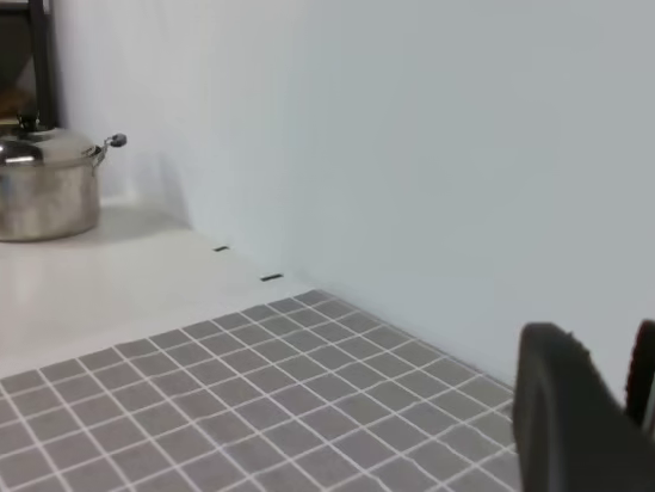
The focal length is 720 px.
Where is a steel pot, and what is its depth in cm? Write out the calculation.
Position in the image: (31, 188)
Edges: (44, 130), (52, 238)
Span in the image = sqrt((52 - 44)^2 + (238 - 130)^2) = 108 px
Real span: about 18.0 cm
Distance = focal length * real span / span in the image = 720 * 18.0 / 108 = 120.0 cm
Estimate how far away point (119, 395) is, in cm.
68.7
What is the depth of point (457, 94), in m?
0.717
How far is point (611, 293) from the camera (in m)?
0.619
